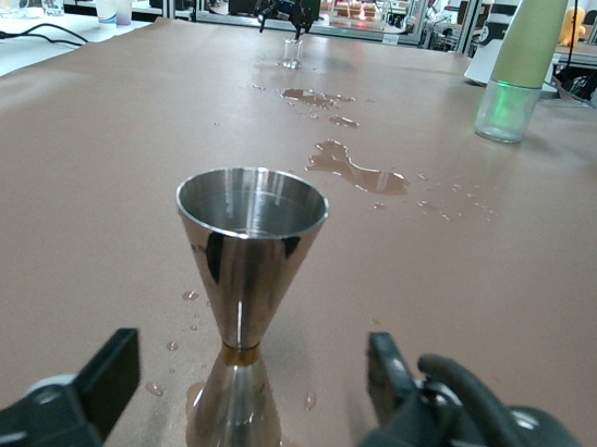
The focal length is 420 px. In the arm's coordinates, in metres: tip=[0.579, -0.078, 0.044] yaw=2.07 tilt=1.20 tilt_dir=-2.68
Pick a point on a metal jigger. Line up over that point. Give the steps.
Metal jigger: at (253, 221)
Going straight down, the gripper lands at: (253, 355)
Error right in the picture ≈ -0.004 m
Error up in the picture ≈ 0.012 m
Picture right, in the arm's axes = (cos(yaw), sin(yaw)) = (cos(2.07), sin(2.07)) = (-0.479, 0.878)
Picture up, in the arm's axes = (-sin(yaw), cos(yaw)) = (-0.878, -0.479)
Move = error right · picture right + error up · picture up = -0.004 · (-0.479, 0.878) + 0.012 · (-0.878, -0.479) = (-0.009, -0.009) m
Target = tip + move = (0.579, -0.078) + (-0.009, -0.009) = (0.570, -0.087) m
Distance to move = √((-0.009)² + (-0.009)²) = 0.013 m
Lined up before moving (within 0.02 m)? 0.013 < 0.02, so yes
